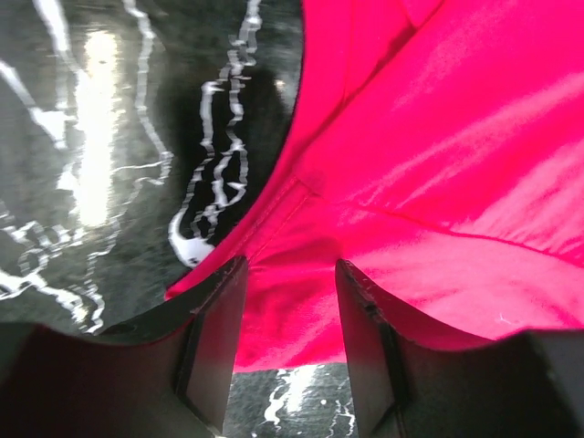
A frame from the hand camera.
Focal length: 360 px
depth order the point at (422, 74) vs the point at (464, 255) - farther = point at (464, 255)
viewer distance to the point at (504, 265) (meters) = 0.172
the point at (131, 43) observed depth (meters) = 0.108
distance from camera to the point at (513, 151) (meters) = 0.145
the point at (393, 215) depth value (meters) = 0.148
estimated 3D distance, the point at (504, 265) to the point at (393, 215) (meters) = 0.069
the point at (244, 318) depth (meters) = 0.160
